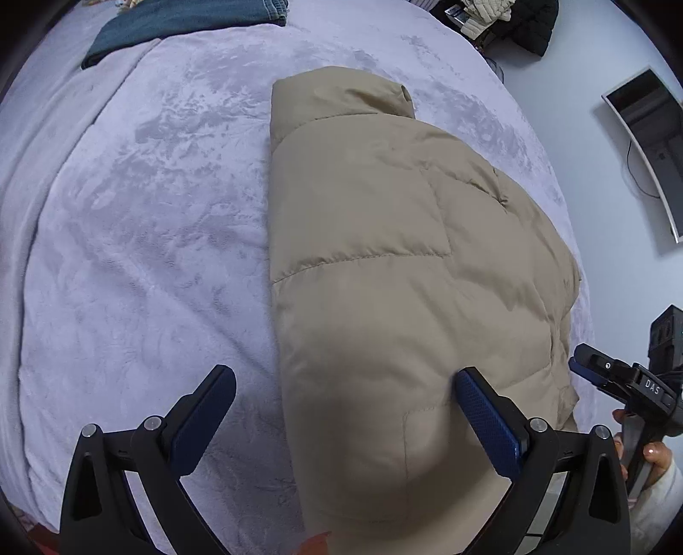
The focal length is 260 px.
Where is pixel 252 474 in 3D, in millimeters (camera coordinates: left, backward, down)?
(68, -155, 136)

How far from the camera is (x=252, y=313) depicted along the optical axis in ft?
0.62

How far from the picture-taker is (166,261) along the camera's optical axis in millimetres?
177

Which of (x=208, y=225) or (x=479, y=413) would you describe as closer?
(x=479, y=413)

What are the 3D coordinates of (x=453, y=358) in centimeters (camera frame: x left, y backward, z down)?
(-5.6, -12.4, 3.4)

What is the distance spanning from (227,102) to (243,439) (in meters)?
0.35

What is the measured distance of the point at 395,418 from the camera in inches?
4.38

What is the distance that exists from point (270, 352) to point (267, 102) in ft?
0.92

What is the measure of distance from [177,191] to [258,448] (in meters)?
0.23

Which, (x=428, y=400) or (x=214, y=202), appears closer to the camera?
(x=428, y=400)

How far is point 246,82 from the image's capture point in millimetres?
247

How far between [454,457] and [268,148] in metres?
0.30

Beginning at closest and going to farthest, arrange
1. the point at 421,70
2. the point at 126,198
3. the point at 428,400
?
1. the point at 428,400
2. the point at 126,198
3. the point at 421,70

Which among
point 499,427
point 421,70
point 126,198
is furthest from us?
point 421,70

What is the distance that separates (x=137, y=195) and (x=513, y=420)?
0.31m

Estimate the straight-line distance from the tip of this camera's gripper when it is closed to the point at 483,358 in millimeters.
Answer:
78

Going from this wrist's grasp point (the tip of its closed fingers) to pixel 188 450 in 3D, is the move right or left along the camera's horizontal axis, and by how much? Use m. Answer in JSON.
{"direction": "left", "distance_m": 0.049}

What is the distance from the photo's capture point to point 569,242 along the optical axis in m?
0.39

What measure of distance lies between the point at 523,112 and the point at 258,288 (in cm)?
83.7

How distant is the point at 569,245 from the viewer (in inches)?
15.17

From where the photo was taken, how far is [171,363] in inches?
6.29

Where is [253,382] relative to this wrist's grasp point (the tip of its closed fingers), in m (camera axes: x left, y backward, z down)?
(0.066, -0.047, 0.031)

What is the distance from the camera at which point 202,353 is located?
0.558 ft

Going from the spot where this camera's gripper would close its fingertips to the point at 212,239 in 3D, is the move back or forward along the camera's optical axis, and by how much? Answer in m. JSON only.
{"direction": "forward", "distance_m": 0.064}

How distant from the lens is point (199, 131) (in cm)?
21.6

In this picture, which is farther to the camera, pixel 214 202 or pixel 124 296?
pixel 214 202

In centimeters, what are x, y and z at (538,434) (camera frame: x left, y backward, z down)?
(-6.3, -5.9, 4.6)
